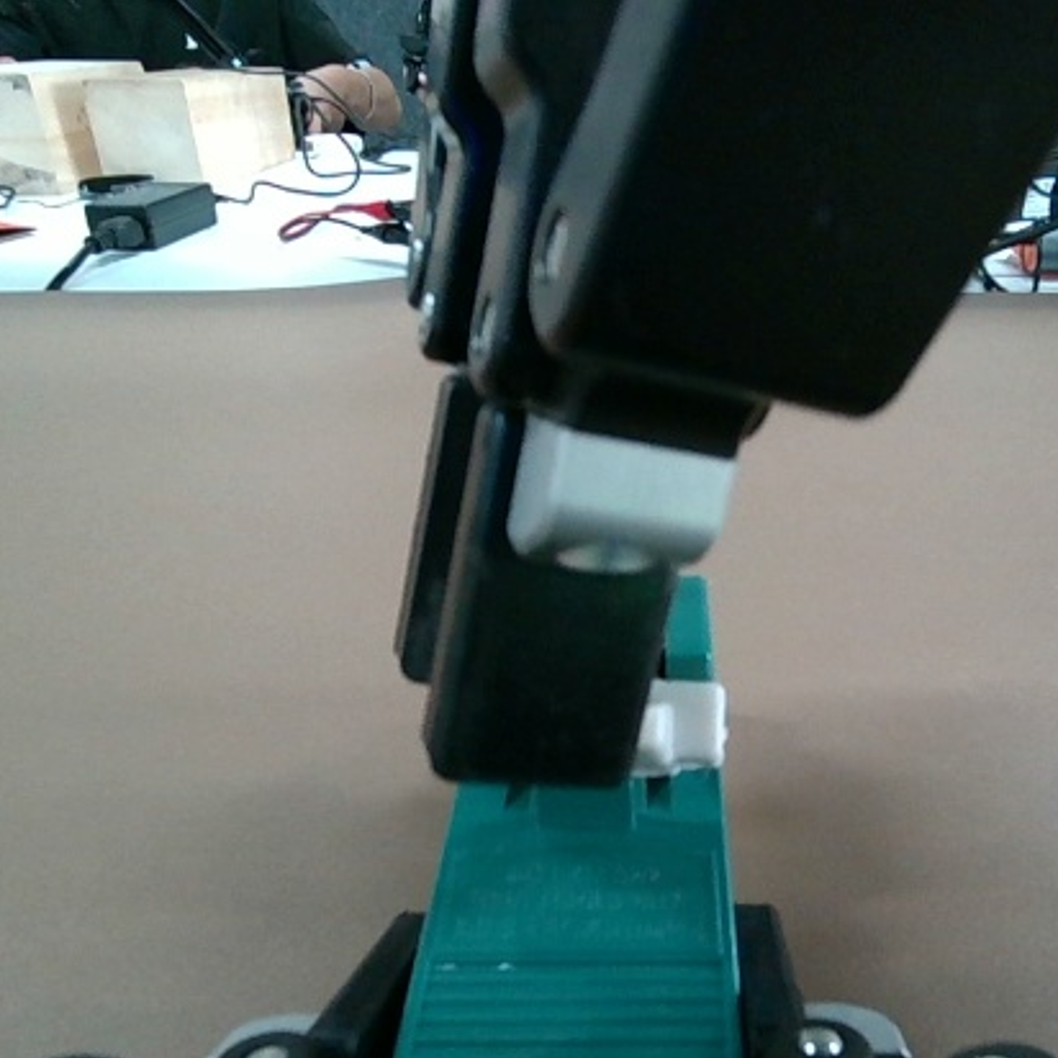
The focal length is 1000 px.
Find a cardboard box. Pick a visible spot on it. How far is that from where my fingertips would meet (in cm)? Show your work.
Where the fingertips would meet: pixel (585, 962), depth: about 16.4 cm
Cardboard box: pixel (214, 127), depth: about 90.8 cm
Forward = object depth - fingertip depth = 90.8 - 16.4 = 74.4 cm
Right of the fingertips: about -38.8 cm
Down from the fingertips: about -48.5 cm
Straight-line distance = sqrt(forward^2 + right^2 + down^2) = sqrt(74.4^2 + (-38.8)^2 + (-48.5)^2) = 96.9 cm
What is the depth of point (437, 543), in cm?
14.3
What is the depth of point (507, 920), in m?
0.136
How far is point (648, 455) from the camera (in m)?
0.095
